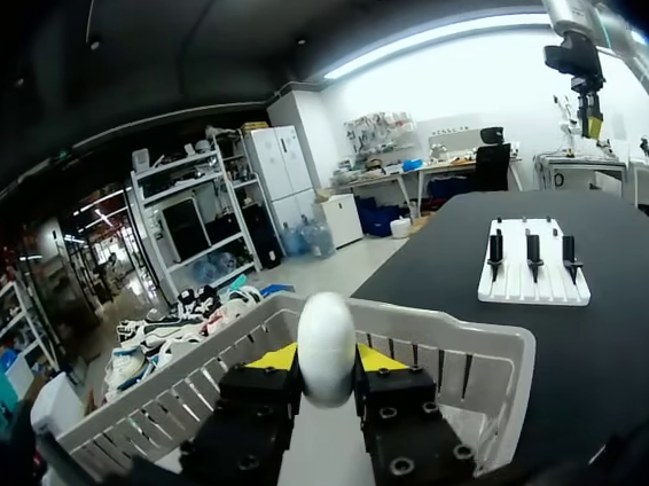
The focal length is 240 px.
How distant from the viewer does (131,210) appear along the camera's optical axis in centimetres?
262.0

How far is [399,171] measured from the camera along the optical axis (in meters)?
2.868

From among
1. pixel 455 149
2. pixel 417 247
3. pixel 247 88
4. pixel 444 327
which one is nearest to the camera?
pixel 444 327

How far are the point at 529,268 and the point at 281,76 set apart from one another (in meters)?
4.293

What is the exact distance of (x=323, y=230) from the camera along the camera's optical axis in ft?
9.377

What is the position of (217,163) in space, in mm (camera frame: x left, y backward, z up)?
(1416, -2862, 1064)

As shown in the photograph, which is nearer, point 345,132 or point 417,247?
point 417,247

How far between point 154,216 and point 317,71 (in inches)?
127.02

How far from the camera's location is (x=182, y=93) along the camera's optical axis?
257.1 centimetres

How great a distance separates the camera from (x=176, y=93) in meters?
2.483

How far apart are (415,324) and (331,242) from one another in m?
2.773

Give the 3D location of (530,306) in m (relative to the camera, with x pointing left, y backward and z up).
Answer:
(-0.234, -0.194, -0.069)

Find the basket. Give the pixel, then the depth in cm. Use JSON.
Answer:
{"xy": [452, 362], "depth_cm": 13.2}

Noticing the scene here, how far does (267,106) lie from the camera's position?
154.88 inches

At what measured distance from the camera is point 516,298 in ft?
0.690

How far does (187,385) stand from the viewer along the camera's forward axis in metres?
0.172

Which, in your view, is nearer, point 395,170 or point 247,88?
point 395,170

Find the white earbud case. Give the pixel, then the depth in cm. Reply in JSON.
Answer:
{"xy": [325, 346], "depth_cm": 8.0}

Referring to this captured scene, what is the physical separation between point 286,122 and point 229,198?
68.64 inches
